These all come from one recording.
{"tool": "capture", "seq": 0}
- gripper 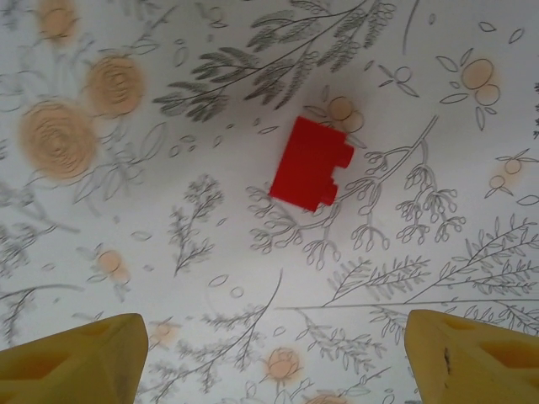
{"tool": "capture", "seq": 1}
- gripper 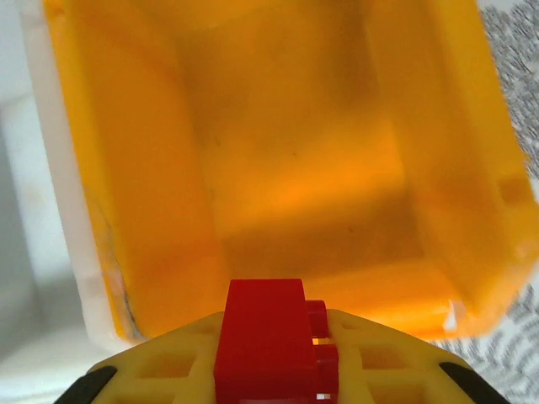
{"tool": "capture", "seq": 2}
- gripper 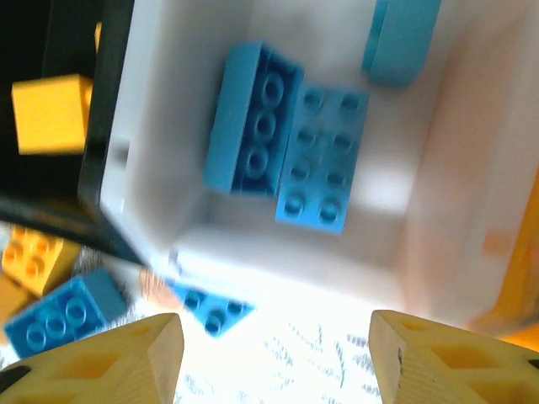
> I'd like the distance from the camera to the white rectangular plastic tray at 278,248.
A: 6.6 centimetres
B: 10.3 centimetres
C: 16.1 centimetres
C: 16.1 centimetres
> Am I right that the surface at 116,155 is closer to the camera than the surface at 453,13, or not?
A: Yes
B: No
A: Yes
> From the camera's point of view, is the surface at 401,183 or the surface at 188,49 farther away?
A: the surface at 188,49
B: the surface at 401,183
B: the surface at 401,183
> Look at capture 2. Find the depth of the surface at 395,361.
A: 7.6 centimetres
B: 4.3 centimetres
A: 7.6 centimetres
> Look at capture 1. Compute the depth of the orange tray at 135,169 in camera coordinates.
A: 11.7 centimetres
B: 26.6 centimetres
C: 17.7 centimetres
A: 11.7 centimetres
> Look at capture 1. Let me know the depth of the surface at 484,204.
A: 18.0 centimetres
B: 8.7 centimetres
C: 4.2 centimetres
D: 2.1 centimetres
B: 8.7 centimetres
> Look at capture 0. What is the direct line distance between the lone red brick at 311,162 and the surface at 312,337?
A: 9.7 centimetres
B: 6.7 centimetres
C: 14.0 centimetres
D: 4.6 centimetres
A: 9.7 centimetres
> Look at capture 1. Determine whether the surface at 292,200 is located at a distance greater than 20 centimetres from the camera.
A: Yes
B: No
B: No
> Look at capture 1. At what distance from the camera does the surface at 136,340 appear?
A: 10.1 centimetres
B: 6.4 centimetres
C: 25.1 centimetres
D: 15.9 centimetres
A: 10.1 centimetres
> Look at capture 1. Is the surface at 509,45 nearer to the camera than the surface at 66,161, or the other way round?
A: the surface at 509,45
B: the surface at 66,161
B: the surface at 66,161
